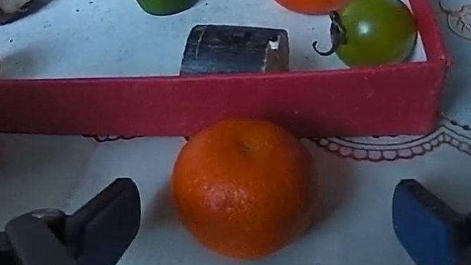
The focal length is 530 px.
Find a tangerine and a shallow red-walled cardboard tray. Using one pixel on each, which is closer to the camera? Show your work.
Tangerine: at (244, 180), depth ≈ 12.6 cm
Shallow red-walled cardboard tray: at (350, 100), depth ≈ 17.9 cm
Compare the depths: 12.6 < 17.9
Closer: tangerine
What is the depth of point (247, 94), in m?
0.178
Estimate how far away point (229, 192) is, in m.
0.125
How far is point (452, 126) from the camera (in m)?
0.194
